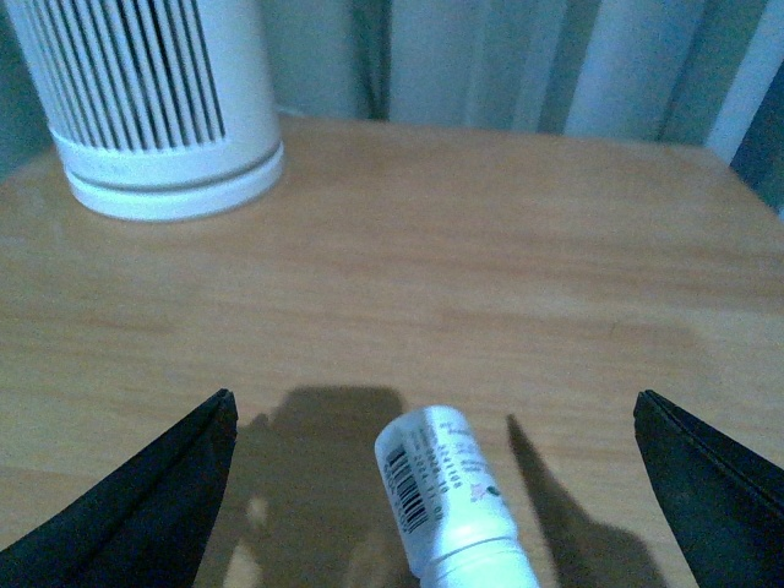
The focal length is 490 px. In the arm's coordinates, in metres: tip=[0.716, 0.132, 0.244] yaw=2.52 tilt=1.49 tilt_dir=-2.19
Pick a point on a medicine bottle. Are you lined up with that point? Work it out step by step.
Medicine bottle: at (442, 499)
Spot straight below the gripper: (424, 497)
Gap right in the picture ≈ 0.004 m
Gap up in the picture ≈ -0.001 m
Picture right, in the arm's axes = (cos(yaw), sin(yaw)) = (cos(2.52), sin(2.52)) = (-0.813, 0.582)
Picture up, in the arm's axes = (-sin(yaw), cos(yaw)) = (-0.582, -0.813)
Move = gap right × picture right + gap up × picture up = 0.004 × (-0.813, 0.582) + (-0.001) × (-0.582, -0.813) = (-0.003, 0.003) m
Target = tip + move = (0.716, 0.132) + (-0.003, 0.003) = (0.713, 0.135) m
Length of the move = √((-0.003)² + 0.003²) = 0.004 m
Lined up (within 0.02 m)? 0.004 < 0.02, so yes
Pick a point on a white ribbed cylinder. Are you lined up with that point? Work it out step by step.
White ribbed cylinder: at (152, 98)
Spot straight below the gripper: (424, 497)
Gap right in the picture ≈ -0.121 m
Gap up in the picture ≈ 0.167 m
Picture right, in the arm's axes = (cos(yaw), sin(yaw)) = (cos(2.52), sin(2.52)) = (-0.813, 0.582)
Picture up, in the arm's axes = (-sin(yaw), cos(yaw)) = (-0.582, -0.813)
Move = gap right × picture right + gap up × picture up = -0.121 × (-0.813, 0.582) + 0.167 × (-0.582, -0.813) = (0.001, -0.206) m
Target = tip + move = (0.716, 0.132) + (0.001, -0.206) = (0.717, -0.074) m
Length of the move = √(0.001² + (-0.206)²) = 0.206 m
Lined up (within 0.02 m)? 0.206 ≥ 0.02, so no
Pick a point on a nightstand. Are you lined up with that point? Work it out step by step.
Nightstand: at (515, 245)
Spot straight below the gripper: (424, 497)
Gap right in the picture ≈ 0.054 m
Gap up in the picture ≈ 0.154 m
Picture right, in the arm's axes = (cos(yaw), sin(yaw)) = (cos(2.52), sin(2.52)) = (-0.813, 0.582)
Picture up, in the arm's axes = (-sin(yaw), cos(yaw)) = (-0.582, -0.813)
Move = gap right × picture right + gap up × picture up = 0.054 × (-0.813, 0.582) + 0.154 × (-0.582, -0.813) = (-0.134, -0.094) m
Target = tip + move = (0.716, 0.132) + (-0.134, -0.094) = (0.582, 0.038) m
Length of the move = √((-0.134)² + (-0.094)²) = 0.164 m
Lined up (within 0.02 m)? 0.164 ≥ 0.02, so no
